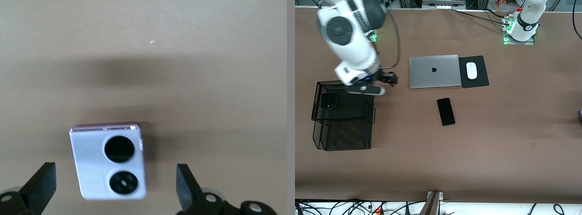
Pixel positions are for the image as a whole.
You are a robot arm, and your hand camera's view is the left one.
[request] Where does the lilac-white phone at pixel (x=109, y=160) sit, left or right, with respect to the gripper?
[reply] left
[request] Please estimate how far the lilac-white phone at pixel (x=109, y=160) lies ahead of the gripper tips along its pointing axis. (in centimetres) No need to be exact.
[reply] approx. 5 centimetres
